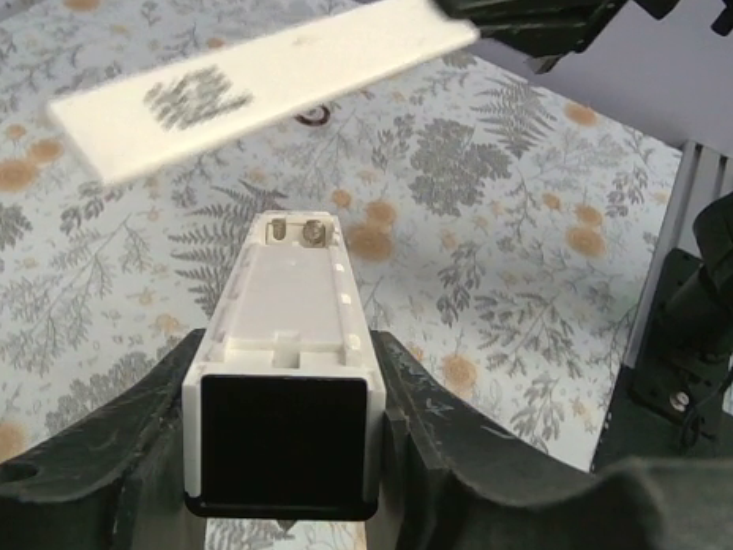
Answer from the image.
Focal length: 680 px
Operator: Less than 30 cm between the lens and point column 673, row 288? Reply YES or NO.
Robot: NO
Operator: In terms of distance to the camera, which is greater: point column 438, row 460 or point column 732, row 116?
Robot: Point column 732, row 116 lies farther out.
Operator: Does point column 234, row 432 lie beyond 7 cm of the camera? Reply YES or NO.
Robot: YES
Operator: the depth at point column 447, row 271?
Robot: It's about 60.9 cm away.
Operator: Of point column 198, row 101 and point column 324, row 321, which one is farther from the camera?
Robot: point column 198, row 101
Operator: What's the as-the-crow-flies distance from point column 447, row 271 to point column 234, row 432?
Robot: Close to 52.2 cm.
